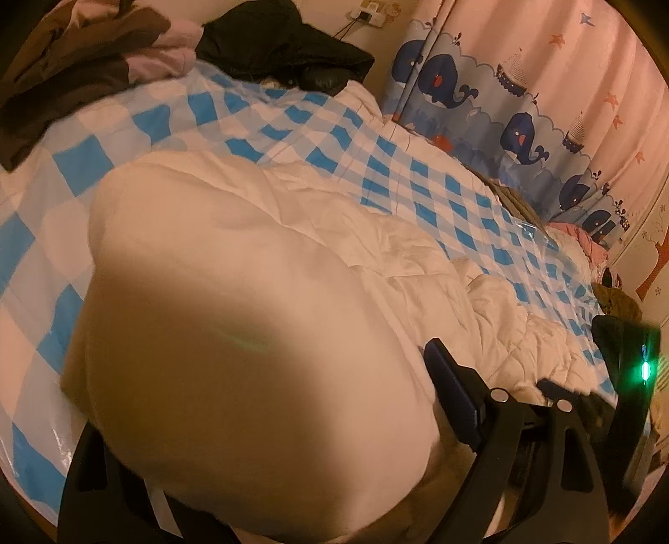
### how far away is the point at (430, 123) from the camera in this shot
0.856 m

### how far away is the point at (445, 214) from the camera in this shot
0.520 m

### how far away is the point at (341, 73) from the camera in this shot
0.585 m

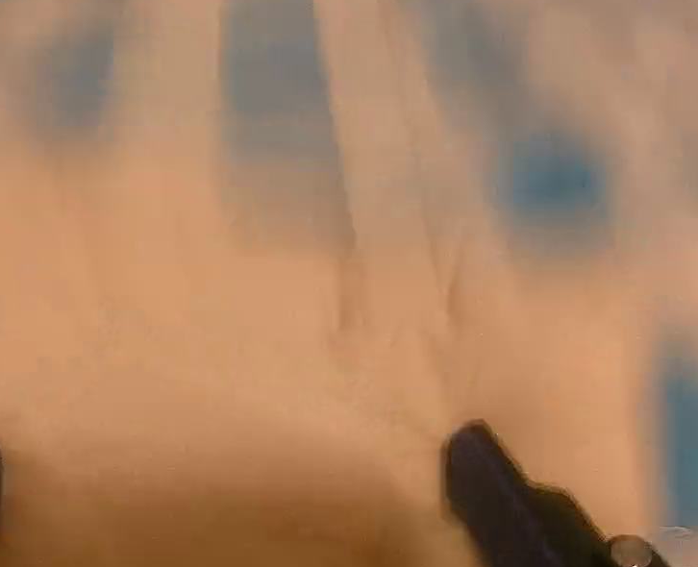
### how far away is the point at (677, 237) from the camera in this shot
0.195 m

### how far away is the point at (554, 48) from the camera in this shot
0.281 m

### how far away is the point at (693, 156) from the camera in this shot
0.223 m

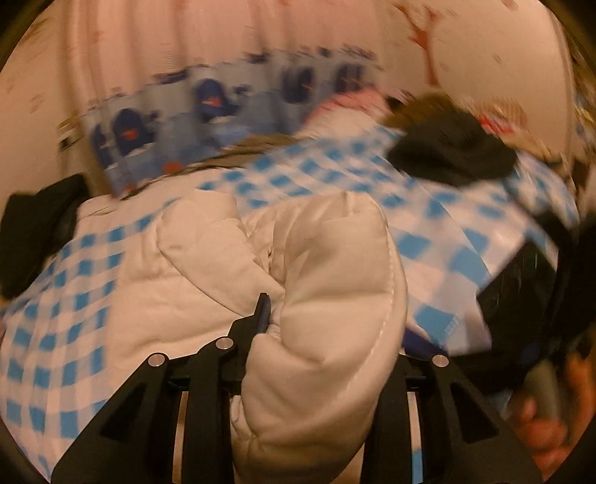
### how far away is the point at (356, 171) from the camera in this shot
0.645 m

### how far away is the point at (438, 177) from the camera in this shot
0.505 m

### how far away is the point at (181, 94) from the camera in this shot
0.730 m

